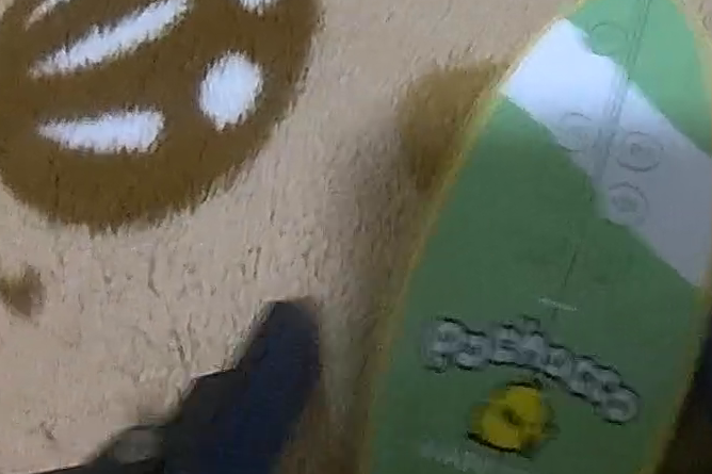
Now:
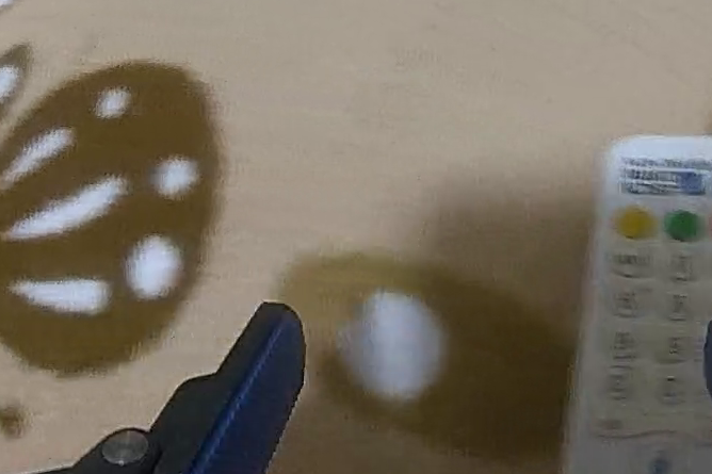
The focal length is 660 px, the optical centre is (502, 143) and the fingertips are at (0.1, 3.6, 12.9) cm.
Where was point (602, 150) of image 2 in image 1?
out of view
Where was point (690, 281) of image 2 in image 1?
out of view
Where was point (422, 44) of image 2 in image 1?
out of view
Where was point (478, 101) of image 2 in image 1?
out of view
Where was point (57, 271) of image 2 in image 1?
[98, 105]
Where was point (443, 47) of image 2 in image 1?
out of view
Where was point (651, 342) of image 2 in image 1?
out of view
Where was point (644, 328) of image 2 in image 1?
out of view
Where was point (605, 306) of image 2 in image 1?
out of view
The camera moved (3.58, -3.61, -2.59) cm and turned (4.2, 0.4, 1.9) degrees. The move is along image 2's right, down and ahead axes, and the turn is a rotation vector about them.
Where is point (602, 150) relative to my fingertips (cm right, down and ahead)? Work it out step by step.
Same point in image 1: out of view, so can't triangulate
Estimated depth ~ 18.0 cm
Right of the camera = (x - centre x) * depth / focal length = (602 - 502) * 18.0 / 660 = 2.7 cm
Down from the camera = (y - centre y) * depth / focal length = (150 - 143) * 18.0 / 660 = 0.2 cm
From the fingertips = (right, down, depth) - fingertips = (2.7, 0.2, 18.0) - (0.1, 3.6, 12.9) = (2.6, -3.4, 5.1) cm
Between the fingers? no
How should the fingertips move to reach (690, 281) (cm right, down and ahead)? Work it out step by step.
Same point in image 1: out of view, so can't triangulate
Estimated depth ~ 14.1 cm
Right of the camera ~ 4.2 cm
Down from the camera ~ 3.1 cm
From the fingertips = (right, down, depth) - fingertips = (4.2, 3.1, 14.1) - (0.1, 3.6, 12.9) = (4.1, -0.5, 1.2) cm
Between the fingers? maybe
